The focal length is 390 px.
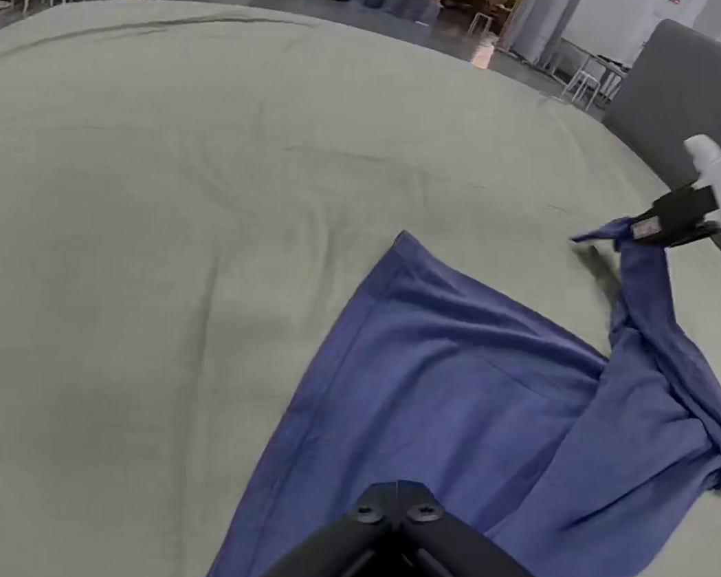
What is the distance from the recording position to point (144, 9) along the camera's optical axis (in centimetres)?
75.1

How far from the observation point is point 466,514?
192 millimetres

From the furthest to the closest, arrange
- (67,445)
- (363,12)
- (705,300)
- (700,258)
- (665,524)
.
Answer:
(363,12), (700,258), (705,300), (665,524), (67,445)

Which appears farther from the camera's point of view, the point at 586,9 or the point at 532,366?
the point at 586,9

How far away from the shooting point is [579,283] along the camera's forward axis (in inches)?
15.13

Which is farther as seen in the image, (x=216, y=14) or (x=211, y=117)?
(x=216, y=14)

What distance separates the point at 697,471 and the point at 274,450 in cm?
35.6

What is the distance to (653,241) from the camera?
34.5 centimetres

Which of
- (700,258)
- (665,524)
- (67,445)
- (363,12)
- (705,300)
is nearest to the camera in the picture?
(67,445)

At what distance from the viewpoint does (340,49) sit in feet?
2.485

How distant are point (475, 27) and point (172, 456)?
26.762ft

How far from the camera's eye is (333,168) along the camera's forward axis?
0.396 m

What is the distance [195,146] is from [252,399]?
280 mm

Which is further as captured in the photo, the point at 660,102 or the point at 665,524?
the point at 660,102

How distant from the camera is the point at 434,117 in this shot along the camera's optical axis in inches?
23.31

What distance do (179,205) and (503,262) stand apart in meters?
0.301

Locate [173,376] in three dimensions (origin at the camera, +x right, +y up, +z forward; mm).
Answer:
(-109, -49, 207)

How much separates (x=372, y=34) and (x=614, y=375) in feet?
3.544

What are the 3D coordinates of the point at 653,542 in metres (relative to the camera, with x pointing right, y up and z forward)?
(0.208, -0.180, 0.186)

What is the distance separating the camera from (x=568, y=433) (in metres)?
0.242

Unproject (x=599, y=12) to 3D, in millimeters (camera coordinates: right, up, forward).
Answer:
(4307, 5290, 5229)

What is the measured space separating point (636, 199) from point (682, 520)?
27.12 inches

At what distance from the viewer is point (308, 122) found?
45.9cm
